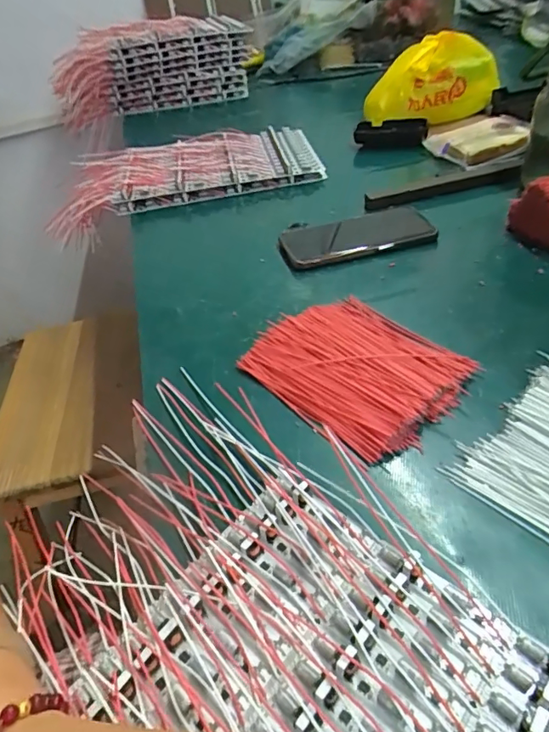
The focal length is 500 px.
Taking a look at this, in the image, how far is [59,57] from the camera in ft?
3.476

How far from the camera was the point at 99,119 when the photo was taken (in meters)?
1.133

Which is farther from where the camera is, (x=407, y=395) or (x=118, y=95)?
(x=118, y=95)

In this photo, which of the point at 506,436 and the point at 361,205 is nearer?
the point at 506,436

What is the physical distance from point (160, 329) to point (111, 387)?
0.312 meters

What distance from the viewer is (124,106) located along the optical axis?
3.563 feet

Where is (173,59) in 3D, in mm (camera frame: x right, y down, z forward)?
(-209, -635, 1044)

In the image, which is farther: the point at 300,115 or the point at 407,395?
the point at 300,115

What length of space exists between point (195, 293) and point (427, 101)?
508 millimetres

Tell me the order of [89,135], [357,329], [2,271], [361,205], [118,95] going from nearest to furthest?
[357,329]
[361,205]
[118,95]
[89,135]
[2,271]

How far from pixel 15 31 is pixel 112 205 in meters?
0.694

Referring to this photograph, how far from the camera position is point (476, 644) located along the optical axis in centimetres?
24.5

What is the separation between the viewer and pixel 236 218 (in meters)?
0.687

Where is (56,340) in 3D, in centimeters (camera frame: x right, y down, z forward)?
(-37.4, -4.5, 86.5)

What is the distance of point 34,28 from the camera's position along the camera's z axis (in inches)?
41.00

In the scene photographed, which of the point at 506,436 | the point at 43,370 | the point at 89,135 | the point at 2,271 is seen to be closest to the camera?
the point at 506,436

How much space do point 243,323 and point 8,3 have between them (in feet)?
3.572

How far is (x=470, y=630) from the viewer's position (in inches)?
9.82

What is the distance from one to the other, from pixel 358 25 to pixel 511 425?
1.014m

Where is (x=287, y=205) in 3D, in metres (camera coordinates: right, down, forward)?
(0.017, -0.213, 0.667)

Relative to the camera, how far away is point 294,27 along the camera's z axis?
1112mm

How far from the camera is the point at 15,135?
1242mm

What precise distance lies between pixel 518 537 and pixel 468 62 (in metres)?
0.705
